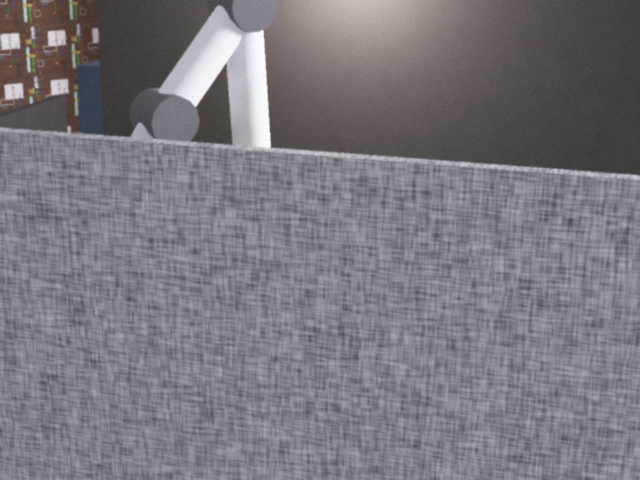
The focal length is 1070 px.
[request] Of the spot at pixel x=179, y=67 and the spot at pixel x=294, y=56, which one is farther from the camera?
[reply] spot at pixel x=294, y=56
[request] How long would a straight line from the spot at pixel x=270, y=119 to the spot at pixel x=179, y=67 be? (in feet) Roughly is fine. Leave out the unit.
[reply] 2
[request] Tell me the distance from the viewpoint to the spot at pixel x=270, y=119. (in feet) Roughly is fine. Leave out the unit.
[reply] 7
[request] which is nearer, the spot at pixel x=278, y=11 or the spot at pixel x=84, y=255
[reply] spot at pixel x=84, y=255
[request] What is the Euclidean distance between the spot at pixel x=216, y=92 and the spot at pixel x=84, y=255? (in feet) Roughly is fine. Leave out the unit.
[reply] 3
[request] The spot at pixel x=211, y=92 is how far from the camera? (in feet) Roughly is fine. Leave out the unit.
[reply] 8
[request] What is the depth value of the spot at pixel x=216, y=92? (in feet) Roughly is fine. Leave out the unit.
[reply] 8
